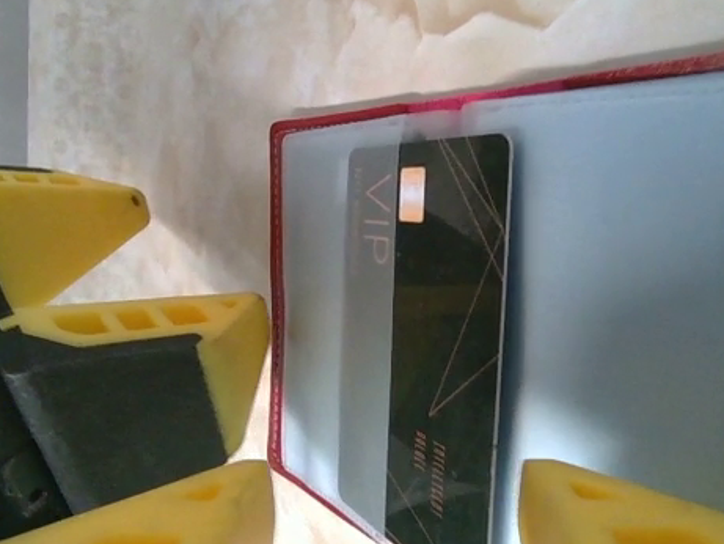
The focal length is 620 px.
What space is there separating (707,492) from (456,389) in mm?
50

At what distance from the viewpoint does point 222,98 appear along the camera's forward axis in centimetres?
22.3

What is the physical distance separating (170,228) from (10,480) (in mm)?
158

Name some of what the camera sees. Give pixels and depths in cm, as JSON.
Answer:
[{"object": "card holder", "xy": [676, 282], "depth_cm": 9.1}, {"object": "black credit card", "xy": [448, 345], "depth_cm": 12.8}]

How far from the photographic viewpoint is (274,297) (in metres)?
0.195

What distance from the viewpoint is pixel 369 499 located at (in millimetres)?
155

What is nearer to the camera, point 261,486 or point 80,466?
point 261,486

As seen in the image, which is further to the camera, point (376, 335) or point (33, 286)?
point (33, 286)

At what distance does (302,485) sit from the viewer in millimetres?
189

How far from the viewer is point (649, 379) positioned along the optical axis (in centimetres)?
9.5

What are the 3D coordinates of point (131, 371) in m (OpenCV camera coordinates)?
(-0.047, 0.020, 0.128)

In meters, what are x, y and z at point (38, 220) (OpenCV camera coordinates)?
(-0.115, -0.018, 0.224)

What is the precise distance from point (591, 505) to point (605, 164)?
55 millimetres

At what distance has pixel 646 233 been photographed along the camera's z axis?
0.095 meters

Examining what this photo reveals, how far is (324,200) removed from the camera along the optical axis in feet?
0.543

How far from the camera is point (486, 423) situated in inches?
4.73

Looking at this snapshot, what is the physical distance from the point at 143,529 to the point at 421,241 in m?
0.080

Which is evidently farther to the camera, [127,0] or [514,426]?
[127,0]
